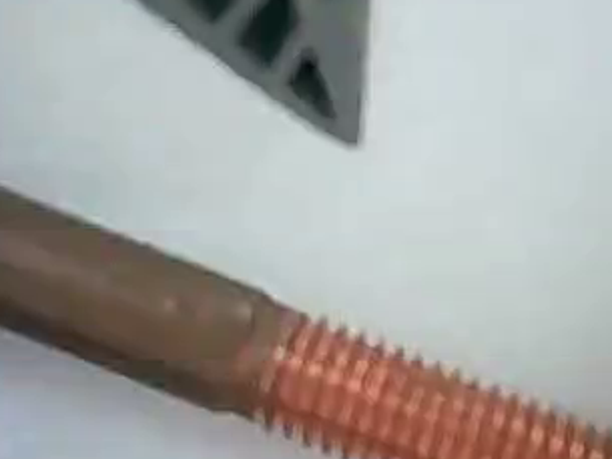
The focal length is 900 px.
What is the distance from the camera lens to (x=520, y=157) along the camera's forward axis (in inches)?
6.35

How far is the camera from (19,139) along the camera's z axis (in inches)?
6.57

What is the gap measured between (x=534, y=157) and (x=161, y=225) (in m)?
0.067

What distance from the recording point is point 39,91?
0.169m

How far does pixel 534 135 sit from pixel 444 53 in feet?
0.074

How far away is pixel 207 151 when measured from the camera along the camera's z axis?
164 millimetres

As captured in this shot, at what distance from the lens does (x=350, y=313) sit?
15.4cm

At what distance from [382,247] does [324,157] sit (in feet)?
0.064

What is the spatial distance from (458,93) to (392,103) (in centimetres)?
1.2

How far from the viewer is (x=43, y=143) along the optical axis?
16.6cm

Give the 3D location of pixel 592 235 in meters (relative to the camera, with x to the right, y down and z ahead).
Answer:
(0.050, 0.001, 0.157)

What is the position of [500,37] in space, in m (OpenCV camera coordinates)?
(0.036, -0.035, 0.168)

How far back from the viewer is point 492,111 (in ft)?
0.538

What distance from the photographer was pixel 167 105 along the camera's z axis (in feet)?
0.547

